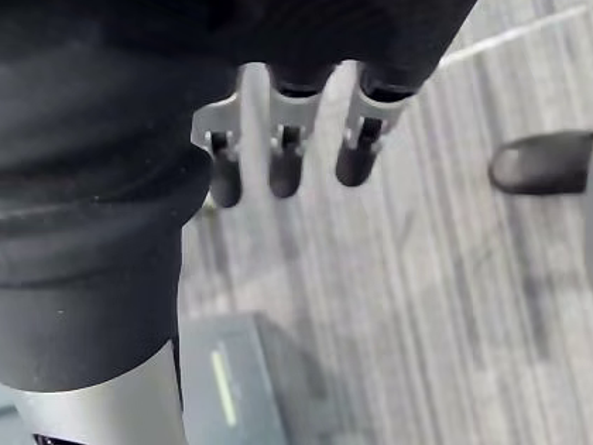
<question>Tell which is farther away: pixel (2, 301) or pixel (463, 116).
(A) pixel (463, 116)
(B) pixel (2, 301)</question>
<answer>(A)</answer>
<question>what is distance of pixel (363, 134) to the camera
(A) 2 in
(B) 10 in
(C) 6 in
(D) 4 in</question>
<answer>(C)</answer>
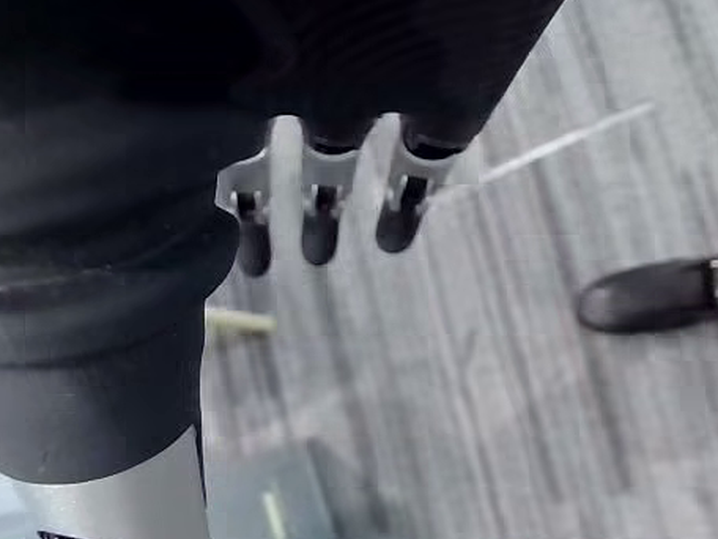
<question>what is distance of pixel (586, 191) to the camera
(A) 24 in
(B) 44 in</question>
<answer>(A)</answer>
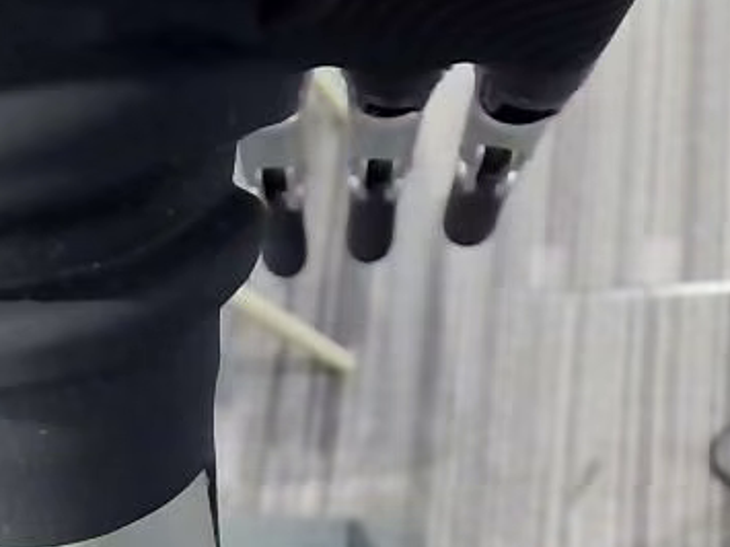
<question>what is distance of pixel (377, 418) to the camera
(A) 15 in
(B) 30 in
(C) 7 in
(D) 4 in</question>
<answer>(B)</answer>
